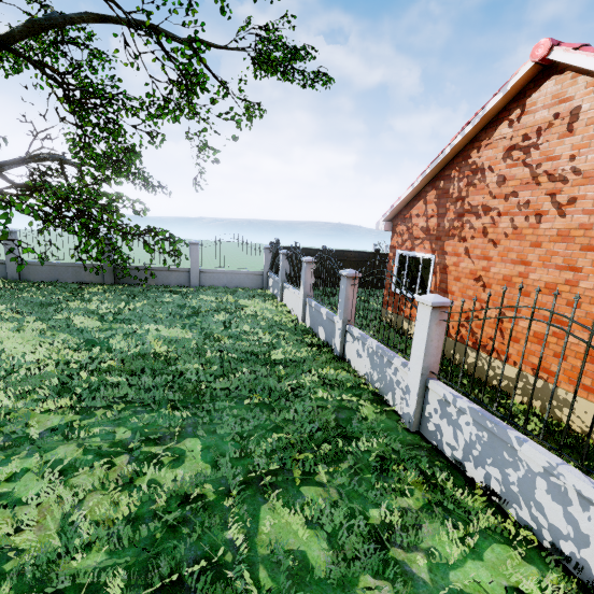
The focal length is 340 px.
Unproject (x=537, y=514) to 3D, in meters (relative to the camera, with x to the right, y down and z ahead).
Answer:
(2.77, 2.51, 3.69)

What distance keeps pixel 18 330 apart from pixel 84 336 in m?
2.13

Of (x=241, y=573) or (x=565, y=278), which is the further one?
(x=565, y=278)

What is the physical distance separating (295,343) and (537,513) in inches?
263

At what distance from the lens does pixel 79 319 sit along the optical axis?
11.3 metres

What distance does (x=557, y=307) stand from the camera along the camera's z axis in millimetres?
6262

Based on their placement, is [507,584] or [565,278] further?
[565,278]

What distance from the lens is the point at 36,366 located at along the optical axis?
7.42 meters

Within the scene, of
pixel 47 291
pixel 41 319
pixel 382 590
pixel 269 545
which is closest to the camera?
pixel 382 590

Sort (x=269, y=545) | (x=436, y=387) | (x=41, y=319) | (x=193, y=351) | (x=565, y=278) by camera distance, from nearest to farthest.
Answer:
1. (x=269, y=545)
2. (x=436, y=387)
3. (x=565, y=278)
4. (x=193, y=351)
5. (x=41, y=319)

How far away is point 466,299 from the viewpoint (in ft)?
27.8

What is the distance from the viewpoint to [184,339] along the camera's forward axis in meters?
9.45

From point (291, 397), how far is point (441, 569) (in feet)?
12.4

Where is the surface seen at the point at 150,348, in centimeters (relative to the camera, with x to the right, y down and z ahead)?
(-356, 128, 854)

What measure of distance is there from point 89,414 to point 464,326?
8.26 metres

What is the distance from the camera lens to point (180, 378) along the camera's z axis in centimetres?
728

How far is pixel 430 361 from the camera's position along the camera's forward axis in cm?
558

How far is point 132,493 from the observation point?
4.19 m

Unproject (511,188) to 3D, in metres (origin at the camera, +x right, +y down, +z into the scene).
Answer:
(4.65, -2.31, 7.34)

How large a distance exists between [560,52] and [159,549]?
31.5 ft

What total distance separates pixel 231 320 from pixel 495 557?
9710 millimetres

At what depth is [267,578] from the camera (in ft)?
10.6

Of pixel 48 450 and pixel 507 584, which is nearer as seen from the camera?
pixel 507 584
